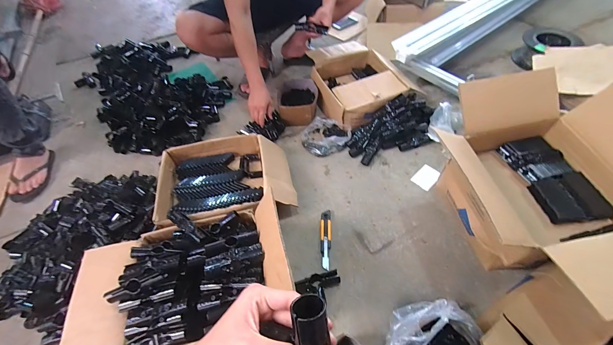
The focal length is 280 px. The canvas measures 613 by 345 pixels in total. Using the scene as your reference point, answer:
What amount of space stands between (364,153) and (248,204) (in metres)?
0.476

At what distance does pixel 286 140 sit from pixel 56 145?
37.48 inches

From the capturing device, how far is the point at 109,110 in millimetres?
1238

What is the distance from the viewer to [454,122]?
0.982 metres

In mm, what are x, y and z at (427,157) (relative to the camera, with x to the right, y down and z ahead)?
(443, -56, 1008)

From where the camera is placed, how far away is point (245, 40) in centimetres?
101.7

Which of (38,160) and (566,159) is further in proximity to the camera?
(38,160)

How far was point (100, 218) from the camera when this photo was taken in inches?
33.33

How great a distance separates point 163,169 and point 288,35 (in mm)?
906

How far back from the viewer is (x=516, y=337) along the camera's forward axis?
0.535 meters

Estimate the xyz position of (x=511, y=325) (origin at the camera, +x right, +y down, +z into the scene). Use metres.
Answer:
(0.419, 0.314, 0.565)

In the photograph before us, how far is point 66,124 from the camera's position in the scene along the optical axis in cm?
121.2

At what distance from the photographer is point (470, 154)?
652 mm

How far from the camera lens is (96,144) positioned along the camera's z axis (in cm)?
116.4

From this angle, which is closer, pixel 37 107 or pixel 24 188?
pixel 24 188

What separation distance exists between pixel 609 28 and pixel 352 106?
1508 mm

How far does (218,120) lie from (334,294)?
33.52 inches

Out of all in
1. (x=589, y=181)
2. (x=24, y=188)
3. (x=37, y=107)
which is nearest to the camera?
(x=589, y=181)

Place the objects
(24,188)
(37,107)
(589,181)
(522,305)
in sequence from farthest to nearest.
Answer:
(37,107), (24,188), (589,181), (522,305)

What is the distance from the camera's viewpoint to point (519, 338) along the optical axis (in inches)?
21.18

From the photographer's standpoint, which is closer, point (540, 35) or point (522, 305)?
point (522, 305)

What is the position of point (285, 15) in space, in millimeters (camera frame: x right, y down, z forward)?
(-98, -728, 1280)

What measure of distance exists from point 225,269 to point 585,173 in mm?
918
